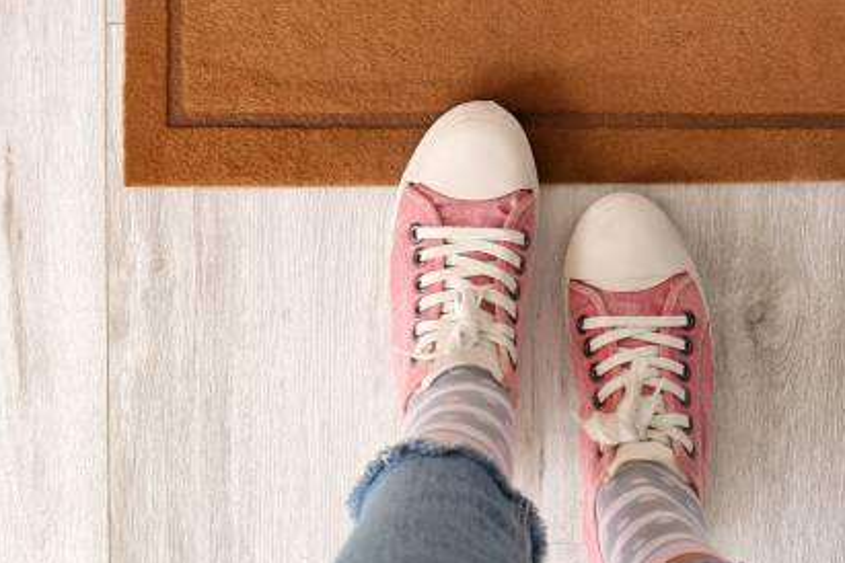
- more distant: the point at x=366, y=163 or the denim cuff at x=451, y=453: point at x=366, y=163
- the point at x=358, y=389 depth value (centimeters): 103
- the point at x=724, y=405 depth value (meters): 1.04
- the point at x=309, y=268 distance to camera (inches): 41
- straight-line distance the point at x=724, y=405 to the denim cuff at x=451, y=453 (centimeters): 26
